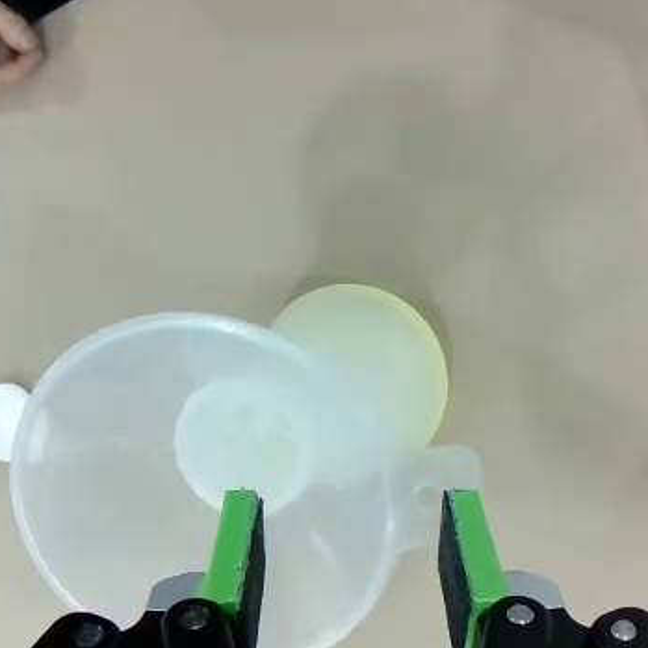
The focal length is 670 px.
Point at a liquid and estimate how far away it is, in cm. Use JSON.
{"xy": [394, 353], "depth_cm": 32.6}
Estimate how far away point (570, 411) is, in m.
0.34
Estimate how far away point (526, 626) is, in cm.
9.5
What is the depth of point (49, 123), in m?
0.40
